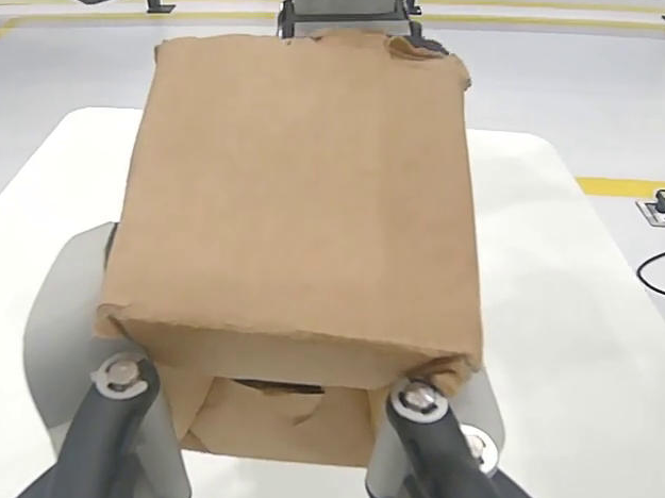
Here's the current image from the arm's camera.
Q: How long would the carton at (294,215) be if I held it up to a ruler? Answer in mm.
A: roughly 105 millimeters
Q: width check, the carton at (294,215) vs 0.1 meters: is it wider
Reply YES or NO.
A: NO
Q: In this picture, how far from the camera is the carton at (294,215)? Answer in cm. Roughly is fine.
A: roughly 10 centimeters
